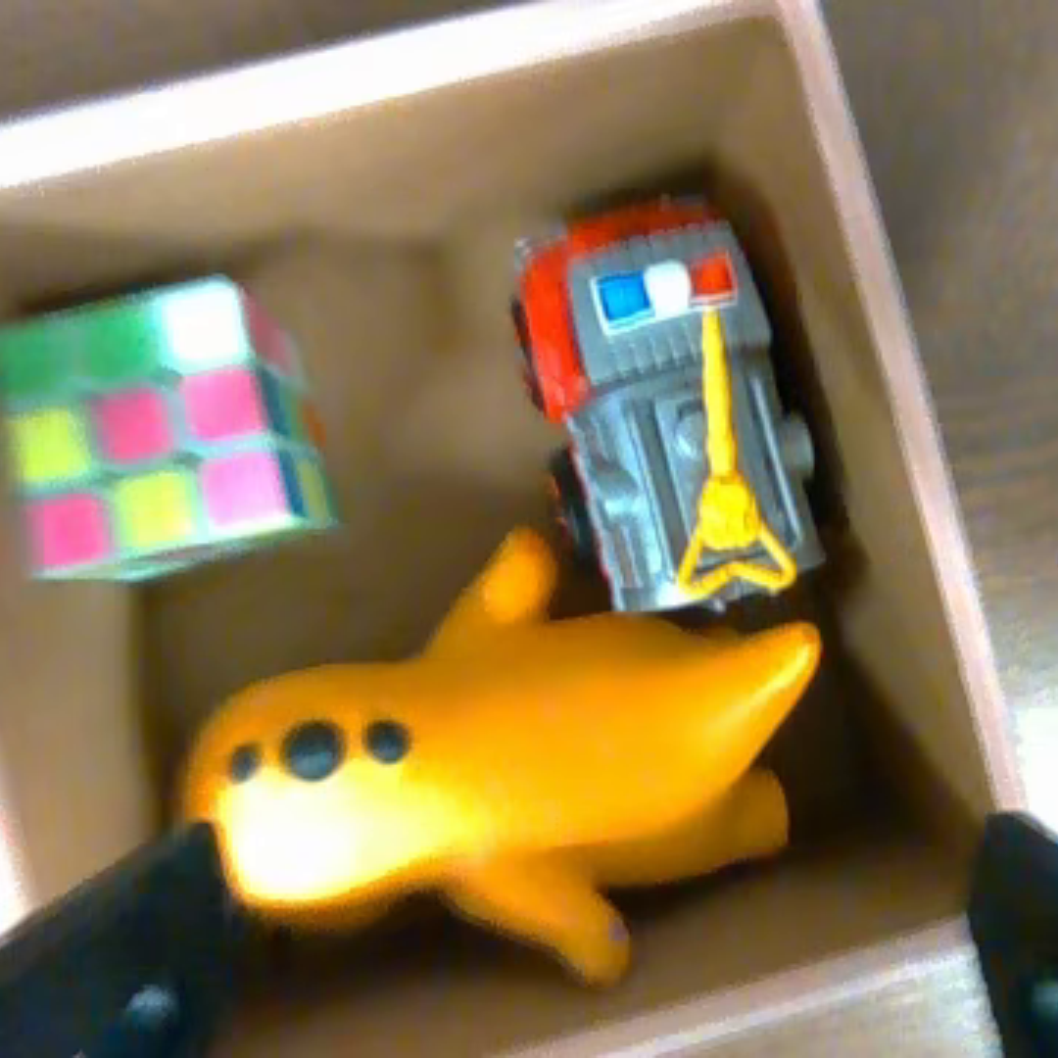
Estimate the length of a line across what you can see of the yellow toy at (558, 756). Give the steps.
Actual size ≈ 13.0 cm
Endpoints: (239, 694), (783, 801)
Size in the image = √((783 − 239)² + (801 − 694)²) = 554 px
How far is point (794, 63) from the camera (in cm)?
17.9
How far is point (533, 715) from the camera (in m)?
0.208
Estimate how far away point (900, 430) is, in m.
0.177
